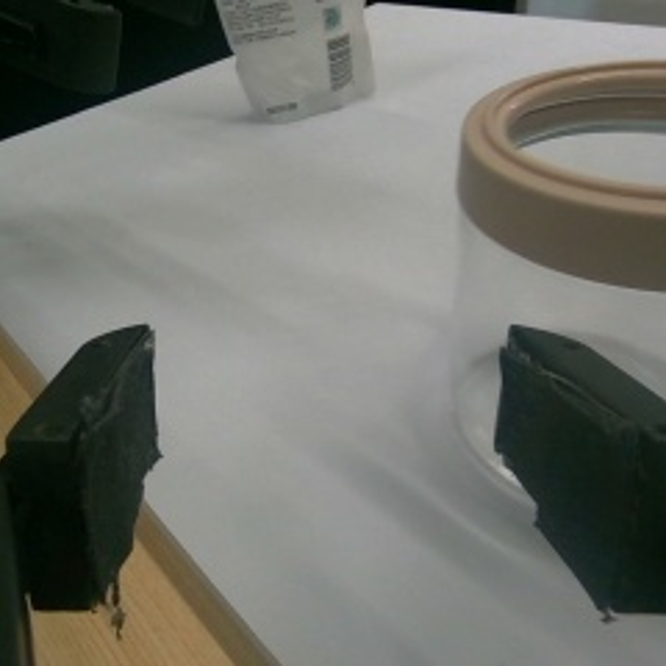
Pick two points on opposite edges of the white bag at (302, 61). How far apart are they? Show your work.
Physical size ≈ 8.9 cm
Opposite edges: (237, 61), (370, 61)
Size in the image = 370 − 237 = 133 px
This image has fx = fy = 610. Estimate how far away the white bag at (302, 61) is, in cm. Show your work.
Depth = focal length × physical size ÷ size in the image = 610 × 8.9 ÷ 133 = 40.8 cm
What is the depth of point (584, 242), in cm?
10.9
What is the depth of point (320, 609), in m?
0.153
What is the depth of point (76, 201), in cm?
35.4
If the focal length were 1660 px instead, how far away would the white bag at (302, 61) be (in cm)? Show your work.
Depth = focal length × physical size ÷ size in the image = 1660 × 8.9 ÷ 133 = 111.1 cm
